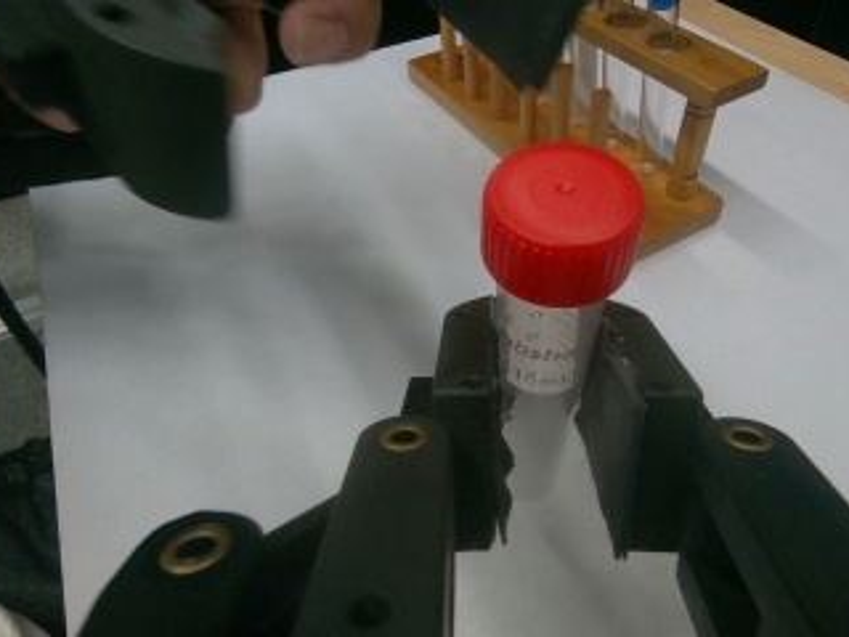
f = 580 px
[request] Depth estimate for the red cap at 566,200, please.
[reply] 2.5 in or so.
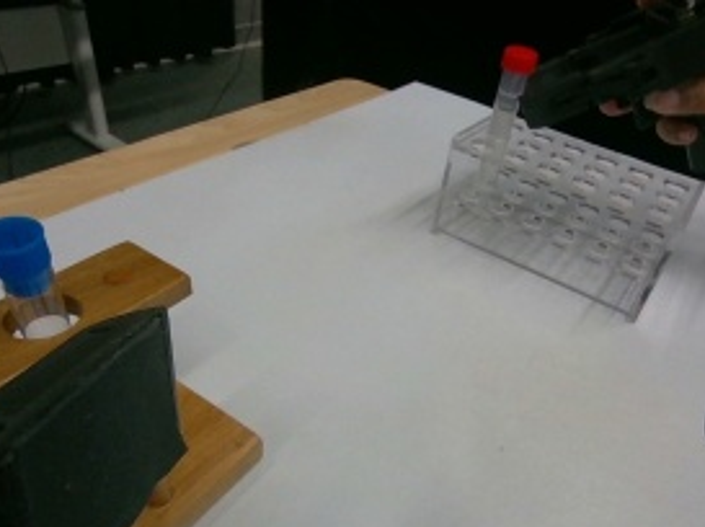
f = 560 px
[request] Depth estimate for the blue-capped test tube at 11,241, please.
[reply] 6.0 in or so.
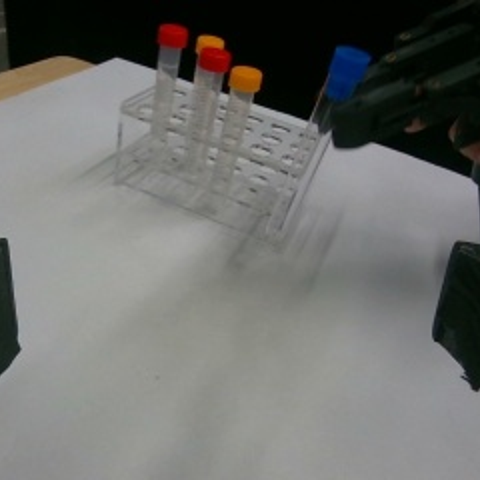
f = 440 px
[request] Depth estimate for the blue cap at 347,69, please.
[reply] 7.7 in or so.
